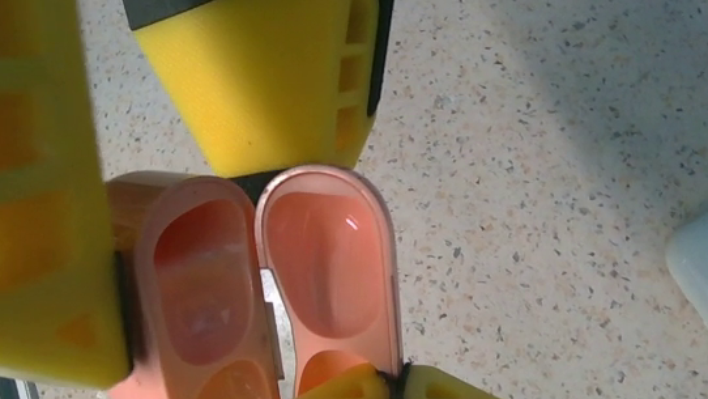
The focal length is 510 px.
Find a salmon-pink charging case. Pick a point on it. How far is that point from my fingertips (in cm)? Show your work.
Where the fingertips would meet: at (398, 394), depth ~ 9.3 cm
Salmon-pink charging case: at (193, 238), depth ~ 8.2 cm
Forward = object depth - fingertip depth = 8.2 - 9.3 = -1.1 cm
Right of the fingertips ~ -3.3 cm
Down from the fingertips ~ -2.9 cm
Distance = sqrt(forward**2 + right**2 + down**2) = sqrt((-1.1)**2 + (-3.3)**2 + (-2.9)**2) = 4.5 cm
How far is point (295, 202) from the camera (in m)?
0.08
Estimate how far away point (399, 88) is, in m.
0.26
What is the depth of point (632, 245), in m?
0.21
